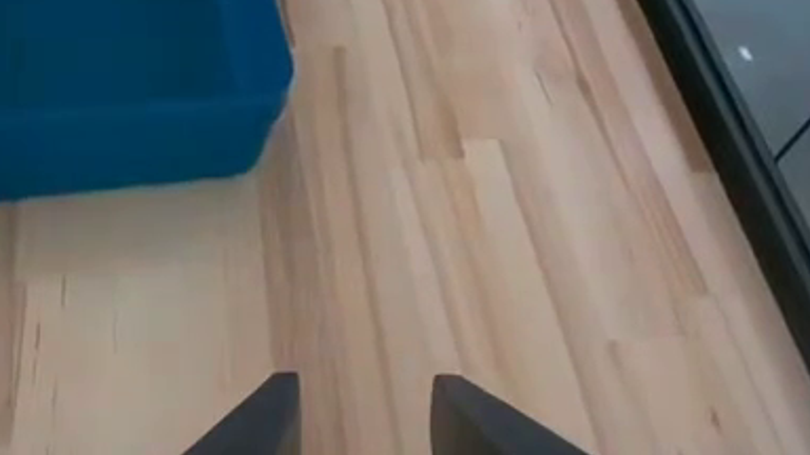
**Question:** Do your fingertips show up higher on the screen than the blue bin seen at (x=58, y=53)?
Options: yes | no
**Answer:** no

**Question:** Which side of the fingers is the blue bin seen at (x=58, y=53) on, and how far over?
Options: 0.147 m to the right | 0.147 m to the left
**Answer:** 0.147 m to the left

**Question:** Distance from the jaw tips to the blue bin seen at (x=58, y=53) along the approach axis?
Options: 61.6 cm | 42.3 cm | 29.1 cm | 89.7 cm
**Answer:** 29.1 cm

